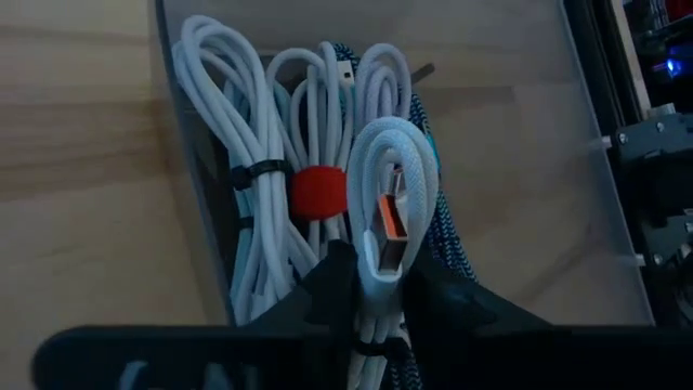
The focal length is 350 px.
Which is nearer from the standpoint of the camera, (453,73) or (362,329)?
(362,329)

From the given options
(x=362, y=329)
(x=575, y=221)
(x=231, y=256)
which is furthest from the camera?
(x=575, y=221)

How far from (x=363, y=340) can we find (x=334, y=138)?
71mm

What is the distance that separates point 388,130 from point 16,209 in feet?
0.367

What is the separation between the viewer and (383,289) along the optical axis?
8.0 cm

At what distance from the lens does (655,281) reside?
1.009ft

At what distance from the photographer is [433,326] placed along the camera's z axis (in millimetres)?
74

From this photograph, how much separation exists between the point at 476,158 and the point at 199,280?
0.590ft

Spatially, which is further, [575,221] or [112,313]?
[575,221]

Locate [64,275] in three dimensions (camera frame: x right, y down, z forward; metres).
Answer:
(-0.088, 0.024, 0.107)

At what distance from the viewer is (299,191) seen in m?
0.124

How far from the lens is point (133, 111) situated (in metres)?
0.124

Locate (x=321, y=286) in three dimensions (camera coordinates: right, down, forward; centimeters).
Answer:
(-0.6, 1.8, 7.3)

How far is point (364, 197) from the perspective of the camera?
88mm

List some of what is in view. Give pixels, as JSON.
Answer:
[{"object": "white coiled cable", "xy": [392, 179]}, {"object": "red band", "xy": [319, 193]}]

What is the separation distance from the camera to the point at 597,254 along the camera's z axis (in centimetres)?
30.2

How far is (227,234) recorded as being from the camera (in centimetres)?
13.5

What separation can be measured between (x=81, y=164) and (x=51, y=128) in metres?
0.014
